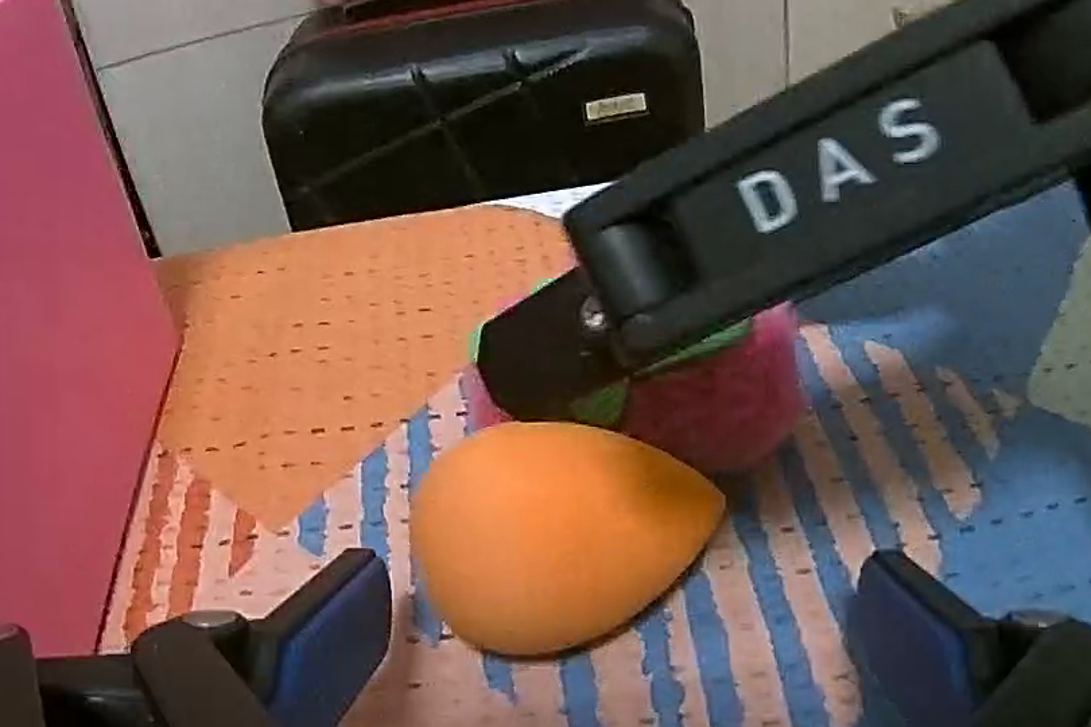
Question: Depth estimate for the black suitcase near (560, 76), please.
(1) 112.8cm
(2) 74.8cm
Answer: (2) 74.8cm

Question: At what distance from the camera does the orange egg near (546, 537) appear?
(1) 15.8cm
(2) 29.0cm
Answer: (1) 15.8cm

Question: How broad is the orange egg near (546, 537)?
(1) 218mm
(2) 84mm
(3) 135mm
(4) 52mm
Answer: (4) 52mm

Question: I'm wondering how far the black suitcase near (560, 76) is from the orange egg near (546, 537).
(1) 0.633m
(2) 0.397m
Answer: (1) 0.633m

